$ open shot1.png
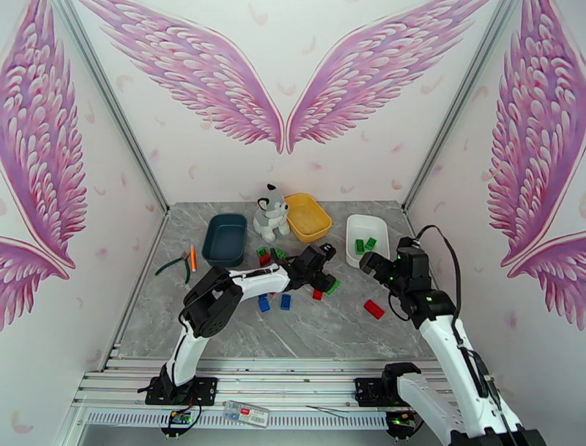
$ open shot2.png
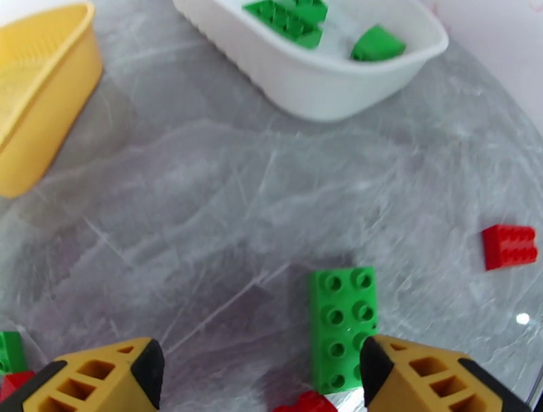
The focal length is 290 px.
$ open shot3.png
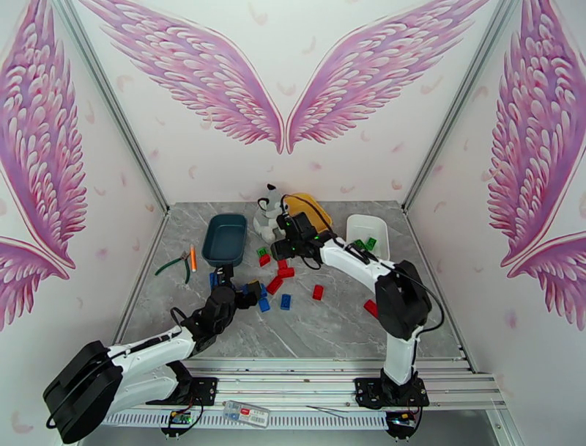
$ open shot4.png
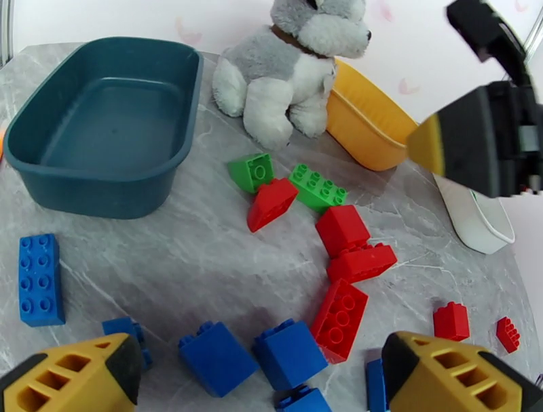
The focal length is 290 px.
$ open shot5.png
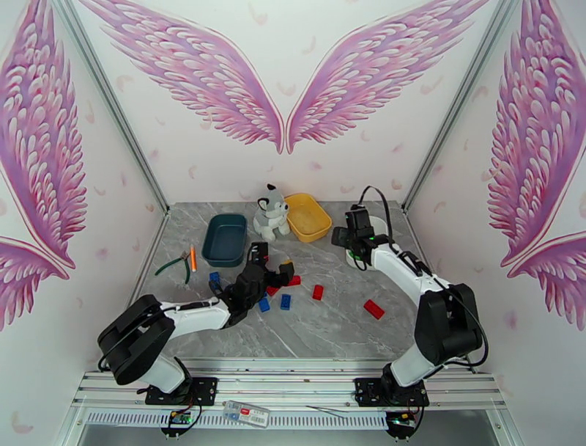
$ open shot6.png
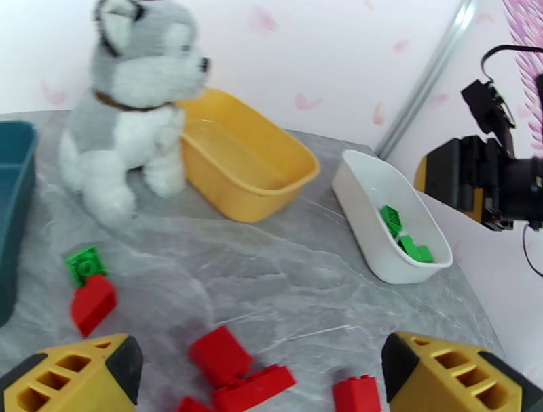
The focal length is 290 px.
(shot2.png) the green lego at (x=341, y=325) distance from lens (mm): 122
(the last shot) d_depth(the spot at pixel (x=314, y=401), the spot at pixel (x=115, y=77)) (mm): 33
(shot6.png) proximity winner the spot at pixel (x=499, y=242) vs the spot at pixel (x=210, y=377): spot at pixel (x=210, y=377)
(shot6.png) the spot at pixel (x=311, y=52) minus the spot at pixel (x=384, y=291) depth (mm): 109
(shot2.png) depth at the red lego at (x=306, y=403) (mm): 113
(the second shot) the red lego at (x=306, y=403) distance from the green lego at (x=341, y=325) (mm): 44
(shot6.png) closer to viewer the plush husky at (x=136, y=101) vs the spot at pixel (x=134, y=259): plush husky at (x=136, y=101)
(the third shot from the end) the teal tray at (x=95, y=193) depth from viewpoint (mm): 168
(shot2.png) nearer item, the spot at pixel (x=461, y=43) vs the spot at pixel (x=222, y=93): spot at pixel (x=222, y=93)
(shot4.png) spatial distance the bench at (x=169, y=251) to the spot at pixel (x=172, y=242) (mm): 9
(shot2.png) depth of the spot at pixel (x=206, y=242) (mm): 153
